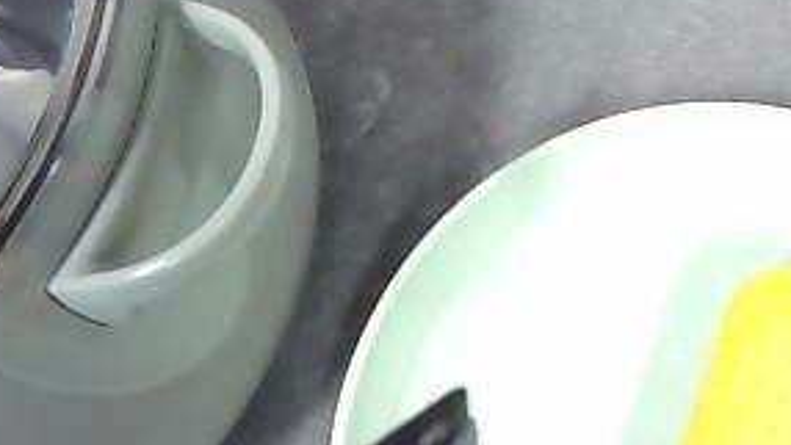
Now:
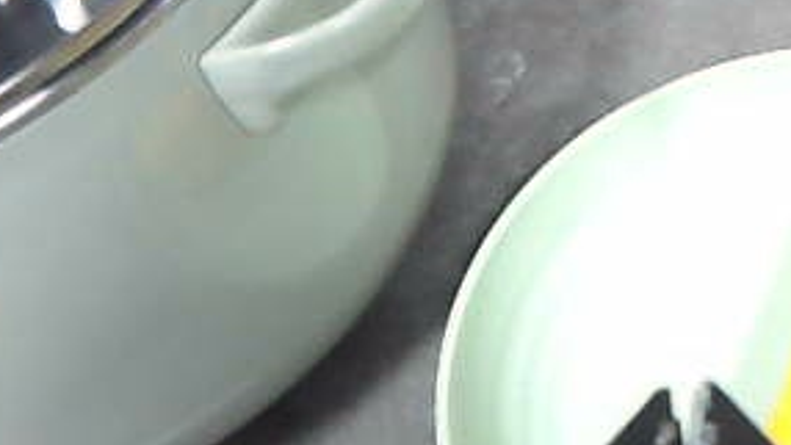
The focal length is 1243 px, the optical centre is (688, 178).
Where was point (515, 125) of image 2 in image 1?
[385, 161]
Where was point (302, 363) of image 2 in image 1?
out of view
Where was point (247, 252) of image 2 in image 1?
[122, 425]
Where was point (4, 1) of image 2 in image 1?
out of view
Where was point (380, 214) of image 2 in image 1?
[254, 334]
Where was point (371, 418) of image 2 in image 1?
out of view
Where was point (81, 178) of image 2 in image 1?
out of view
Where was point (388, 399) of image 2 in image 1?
out of view
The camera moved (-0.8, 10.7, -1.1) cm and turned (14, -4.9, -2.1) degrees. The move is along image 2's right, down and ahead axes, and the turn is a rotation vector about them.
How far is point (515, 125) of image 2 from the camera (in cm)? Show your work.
Match in image 1: (385, 161)
Lens distortion: small
Without the rotation = (385, 161) rotated by (-14, 4.9, 2.1) degrees = (485, 458)
Parallax in y = 458 - 125 = 333 px
Pixels from centre = 458 - 178 = 280 px
Depth = (focal length * move down - pixels from centre * move ahead) / parallax = (1243 * 10.7 - 280 * (-1.1)) / 333 = (13300.1 - (-308)) / 333 = 13608.1 / 333 = 40.9 cm
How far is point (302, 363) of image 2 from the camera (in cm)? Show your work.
Match in image 1: out of view, so can't triangulate
Depth: about 33.0 cm
